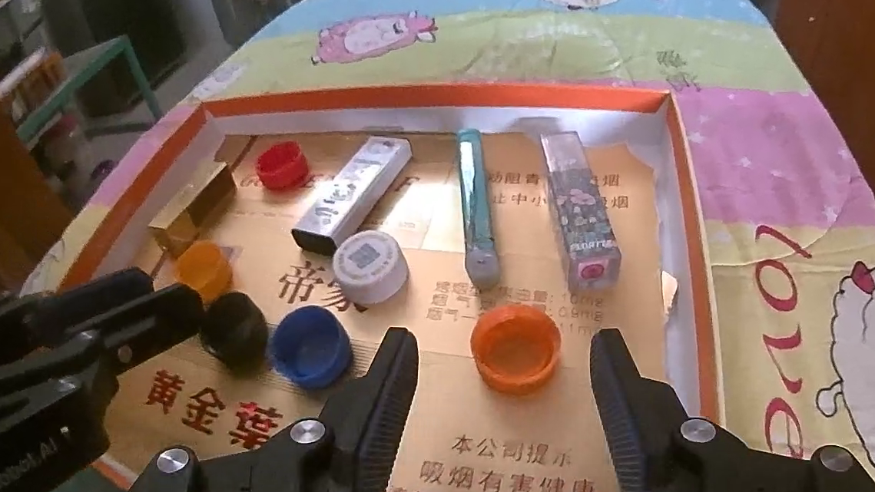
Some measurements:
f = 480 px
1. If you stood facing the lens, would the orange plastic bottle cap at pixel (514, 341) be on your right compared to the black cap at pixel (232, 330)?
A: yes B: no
B
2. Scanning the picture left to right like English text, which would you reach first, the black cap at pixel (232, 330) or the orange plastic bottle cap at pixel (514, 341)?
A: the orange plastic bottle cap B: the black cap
B
